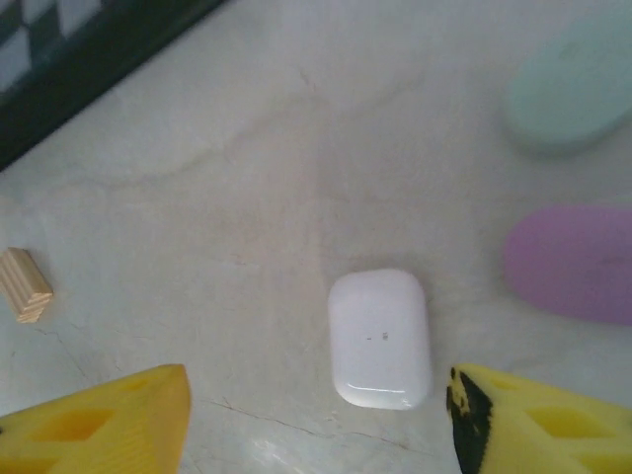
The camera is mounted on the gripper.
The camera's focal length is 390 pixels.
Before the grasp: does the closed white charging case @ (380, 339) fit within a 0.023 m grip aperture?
No
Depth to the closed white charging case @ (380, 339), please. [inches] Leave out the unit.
6.6
